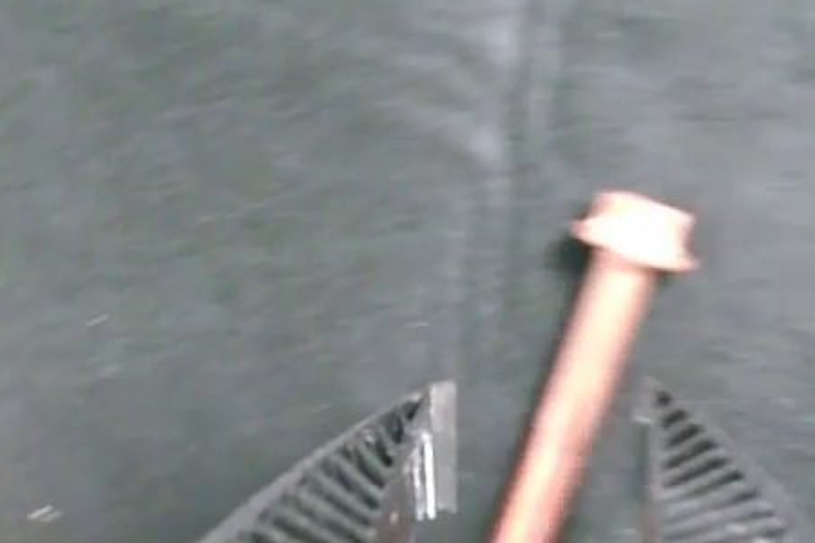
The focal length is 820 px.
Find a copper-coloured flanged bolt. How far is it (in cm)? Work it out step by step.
Pixel: (591, 373)
Edges: (555, 541), (648, 197)
Size in pixels = sqrt((648 - 555)**2 + (541 - 197)**2) = 356 px
Physical size ~ 6.8 cm
Depth = focal length * physical size / size in pixels = 820 * 6.8 / 356 = 15.7 cm
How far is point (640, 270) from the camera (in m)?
0.147
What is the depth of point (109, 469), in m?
0.178
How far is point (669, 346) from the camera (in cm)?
15.0
